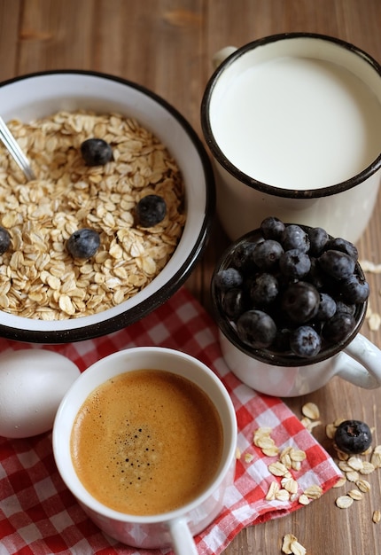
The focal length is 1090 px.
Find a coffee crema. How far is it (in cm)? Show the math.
Pixel: (147, 442)
Endpoints: (73, 462), (220, 423)
Size in the image = √((220 - 73)² + (462 - 423)²) = 152 px
True size ≈ 7.0 cm
Depth = focal length · true size / size in the image = 1090 · 7.0 / 152 = 50.2 cm
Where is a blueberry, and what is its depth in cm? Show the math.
Pixel: (256, 329)
Endpoints: (239, 316), (273, 340)
Size in the image = √((273 - 239)² + (340 - 316)²) = 42 px
True size ≈ 1.8 cm
Depth = focal length · true size / size in the image = 1090 · 1.8 / 42 = 46.7 cm
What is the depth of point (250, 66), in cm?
56.6
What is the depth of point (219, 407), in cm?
50.7
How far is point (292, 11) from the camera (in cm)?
65.5
